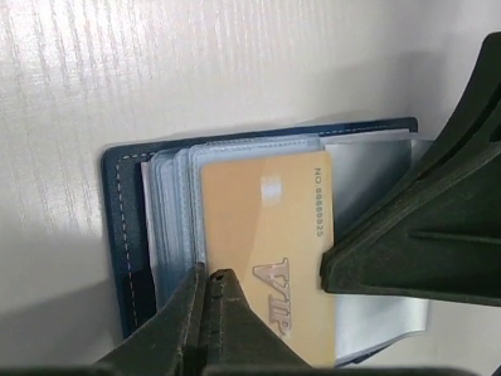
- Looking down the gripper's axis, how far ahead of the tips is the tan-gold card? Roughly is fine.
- 2 centimetres
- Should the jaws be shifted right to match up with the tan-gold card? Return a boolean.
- true
